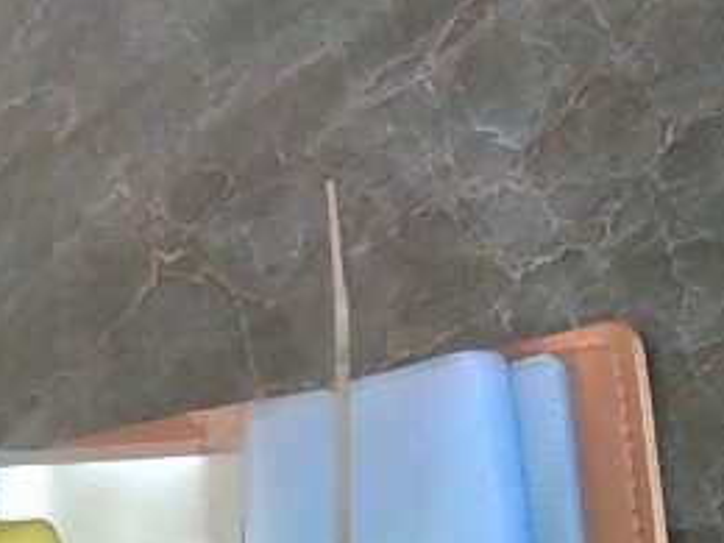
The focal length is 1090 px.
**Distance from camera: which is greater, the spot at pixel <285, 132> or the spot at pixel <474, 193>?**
I think the spot at pixel <285, 132>.

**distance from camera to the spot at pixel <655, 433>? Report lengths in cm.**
Looks like 17.6 cm.

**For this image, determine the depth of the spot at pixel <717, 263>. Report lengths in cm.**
Its depth is about 17.5 cm.

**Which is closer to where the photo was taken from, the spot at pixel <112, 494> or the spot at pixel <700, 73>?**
The nearer one is the spot at pixel <700, 73>.

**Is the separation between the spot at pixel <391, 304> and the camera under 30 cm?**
Yes.

